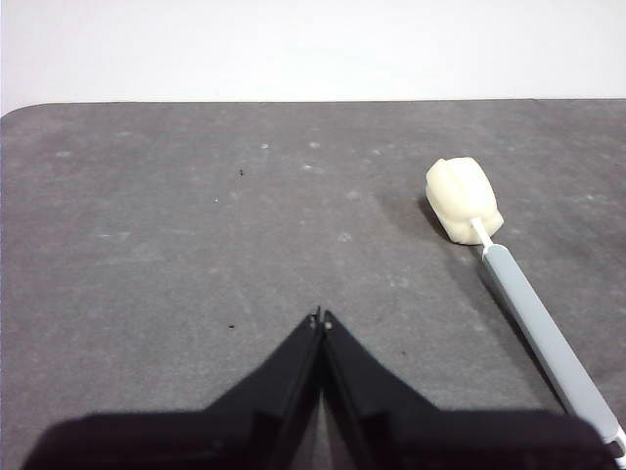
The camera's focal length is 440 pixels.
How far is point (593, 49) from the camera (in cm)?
73.4
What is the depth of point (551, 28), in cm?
70.8
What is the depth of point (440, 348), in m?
0.284
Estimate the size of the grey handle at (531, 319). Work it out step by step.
Physical size: about 14.5 cm
Edges: (485, 248), (609, 440)
Size in the image = sqrt((609 - 485)^2 + (440 - 248)^2) = 229 px
